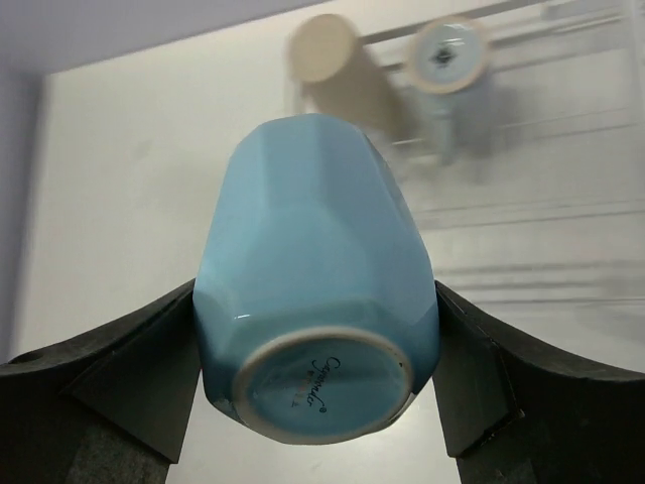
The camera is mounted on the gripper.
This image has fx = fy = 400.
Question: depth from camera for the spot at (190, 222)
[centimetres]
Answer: It's about 55.4cm away.

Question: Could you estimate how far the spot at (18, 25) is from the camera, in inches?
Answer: Approximately 23.2in.

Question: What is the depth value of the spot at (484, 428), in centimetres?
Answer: Estimated at 8.8cm.

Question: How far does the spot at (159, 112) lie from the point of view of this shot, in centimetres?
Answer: It's about 60.3cm away.

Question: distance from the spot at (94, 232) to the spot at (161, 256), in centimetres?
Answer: 14.7cm or so.

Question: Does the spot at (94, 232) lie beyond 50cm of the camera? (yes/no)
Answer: yes

